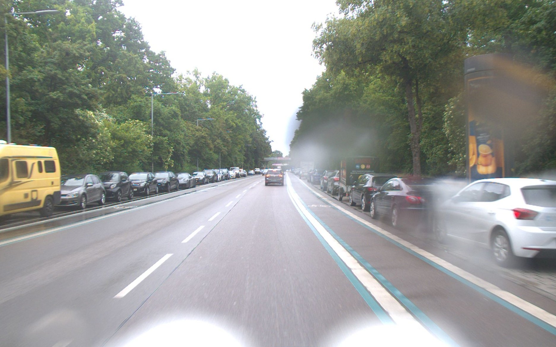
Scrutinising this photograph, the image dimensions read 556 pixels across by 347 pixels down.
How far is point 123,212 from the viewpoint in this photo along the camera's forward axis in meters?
18.2

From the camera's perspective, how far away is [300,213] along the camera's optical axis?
17.1 meters

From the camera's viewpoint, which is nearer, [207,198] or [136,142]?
[207,198]

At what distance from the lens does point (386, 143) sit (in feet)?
168

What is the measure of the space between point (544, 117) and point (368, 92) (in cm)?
2381

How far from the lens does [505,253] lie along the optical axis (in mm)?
7980

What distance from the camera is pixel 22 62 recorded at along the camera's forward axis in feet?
86.9

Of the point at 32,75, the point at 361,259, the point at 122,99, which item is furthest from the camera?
the point at 122,99

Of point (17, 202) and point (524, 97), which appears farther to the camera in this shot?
point (524, 97)

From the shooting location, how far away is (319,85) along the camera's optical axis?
183ft

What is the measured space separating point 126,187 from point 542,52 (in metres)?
21.2

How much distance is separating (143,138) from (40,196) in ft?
71.4

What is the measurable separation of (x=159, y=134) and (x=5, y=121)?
2049cm

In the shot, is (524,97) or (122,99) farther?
(122,99)

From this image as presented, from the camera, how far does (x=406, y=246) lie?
388 inches

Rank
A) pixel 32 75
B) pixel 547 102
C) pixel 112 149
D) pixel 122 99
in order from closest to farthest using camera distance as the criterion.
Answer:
pixel 547 102
pixel 32 75
pixel 112 149
pixel 122 99

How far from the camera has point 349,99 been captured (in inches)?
1830

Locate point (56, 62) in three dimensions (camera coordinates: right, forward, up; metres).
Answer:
(-12.07, 26.15, 5.78)

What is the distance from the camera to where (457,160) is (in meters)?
28.4

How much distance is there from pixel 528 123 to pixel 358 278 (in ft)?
69.3

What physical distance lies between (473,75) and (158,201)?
1601 centimetres

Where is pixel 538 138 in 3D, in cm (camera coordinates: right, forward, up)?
(1069, 1944, 138)

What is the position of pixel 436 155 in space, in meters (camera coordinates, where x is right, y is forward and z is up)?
(10.41, 31.21, 1.10)
